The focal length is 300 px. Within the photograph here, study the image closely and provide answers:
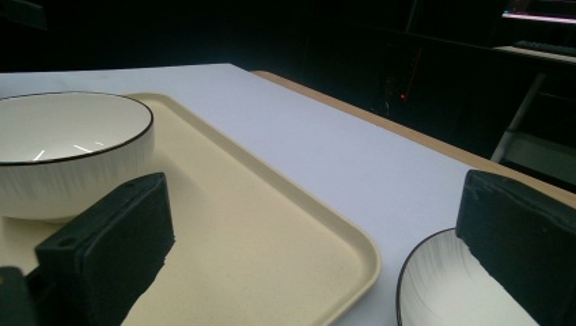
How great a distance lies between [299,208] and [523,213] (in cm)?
17.8

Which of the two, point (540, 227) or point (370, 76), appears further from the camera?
point (370, 76)

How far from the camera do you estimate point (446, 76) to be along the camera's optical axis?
1673 mm

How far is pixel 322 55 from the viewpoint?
148.7cm

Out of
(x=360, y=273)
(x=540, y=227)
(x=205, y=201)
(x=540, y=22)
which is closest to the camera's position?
(x=540, y=227)

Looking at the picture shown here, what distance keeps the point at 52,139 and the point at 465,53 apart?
1.143 m

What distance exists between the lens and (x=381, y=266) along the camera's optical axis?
179mm

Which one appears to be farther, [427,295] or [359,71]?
[359,71]

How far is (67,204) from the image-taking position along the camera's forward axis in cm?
16.7

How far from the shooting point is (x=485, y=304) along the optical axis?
170mm

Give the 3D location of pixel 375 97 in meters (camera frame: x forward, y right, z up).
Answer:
(1.835, 0.548, 0.408)

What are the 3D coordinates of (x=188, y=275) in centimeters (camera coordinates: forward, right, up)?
(17.0, -5.7, -6.5)

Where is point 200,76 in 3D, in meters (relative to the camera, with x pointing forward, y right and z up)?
(0.550, -0.162, 0.160)

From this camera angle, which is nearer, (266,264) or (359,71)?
(266,264)

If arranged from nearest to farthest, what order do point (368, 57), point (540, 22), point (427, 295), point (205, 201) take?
point (427, 295)
point (205, 201)
point (540, 22)
point (368, 57)

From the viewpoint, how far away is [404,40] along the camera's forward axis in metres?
1.095

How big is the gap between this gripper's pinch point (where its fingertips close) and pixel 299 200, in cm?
12.9

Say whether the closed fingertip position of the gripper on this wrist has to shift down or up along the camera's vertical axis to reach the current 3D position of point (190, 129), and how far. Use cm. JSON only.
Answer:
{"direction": "up", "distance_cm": 4.5}

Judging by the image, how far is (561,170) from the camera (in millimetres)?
1317

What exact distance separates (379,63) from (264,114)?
1512 mm

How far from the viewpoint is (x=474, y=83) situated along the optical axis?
60.08 inches

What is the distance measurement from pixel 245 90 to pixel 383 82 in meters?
1.515

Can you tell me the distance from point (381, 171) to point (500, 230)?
247mm

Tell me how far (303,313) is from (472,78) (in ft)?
5.780

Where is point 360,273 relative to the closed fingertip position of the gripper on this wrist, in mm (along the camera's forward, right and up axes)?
(73, 37, -63)

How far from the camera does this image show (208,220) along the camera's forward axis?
8.37 inches

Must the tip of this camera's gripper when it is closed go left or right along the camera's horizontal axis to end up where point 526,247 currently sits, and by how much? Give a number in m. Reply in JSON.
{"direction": "right", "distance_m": 0.044}
